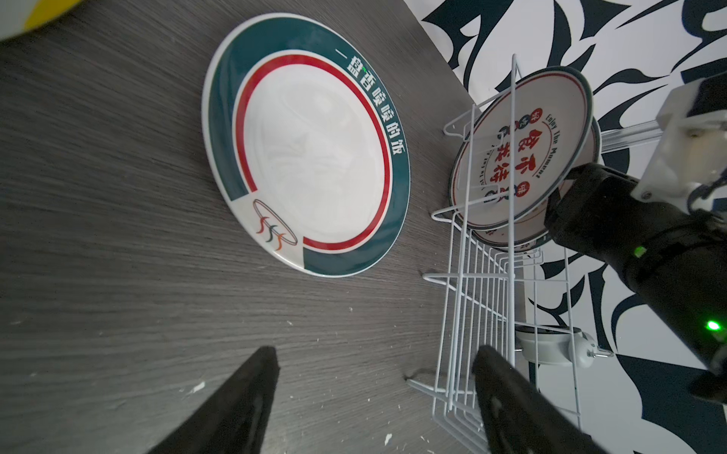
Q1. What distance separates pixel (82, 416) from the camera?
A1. Approximately 0.115m.

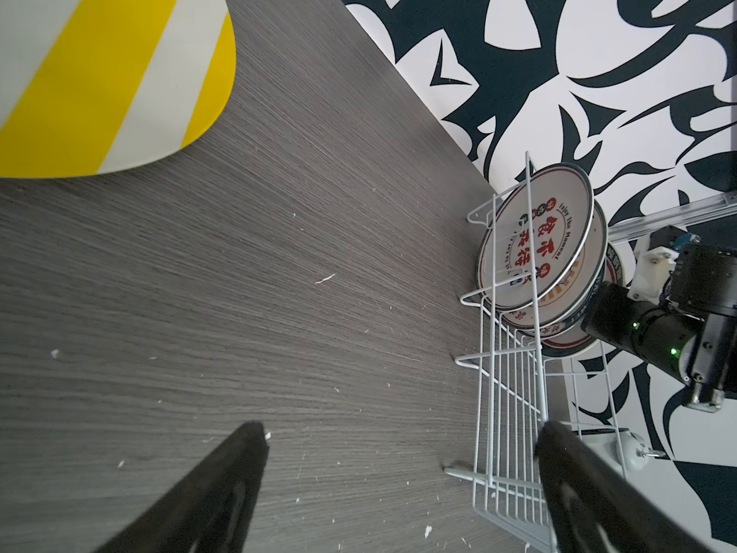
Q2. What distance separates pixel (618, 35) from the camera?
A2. Approximately 0.400m.

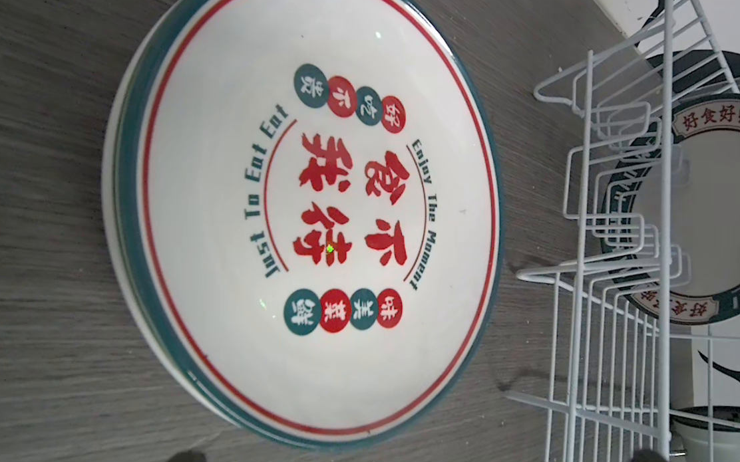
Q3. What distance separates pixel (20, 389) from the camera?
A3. Approximately 0.152m.

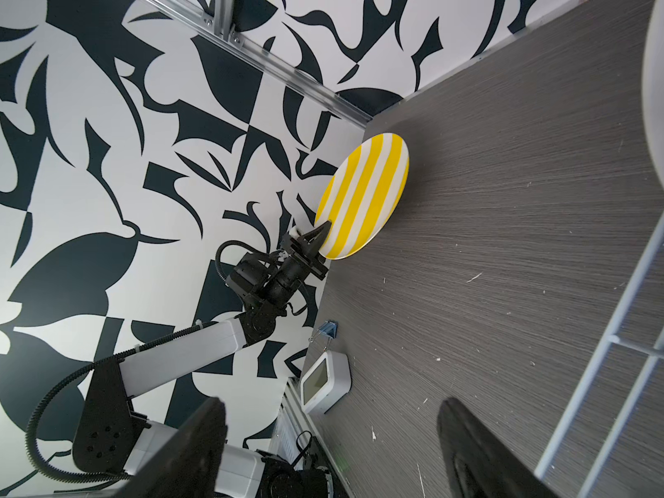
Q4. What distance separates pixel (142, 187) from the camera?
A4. Approximately 0.628m.

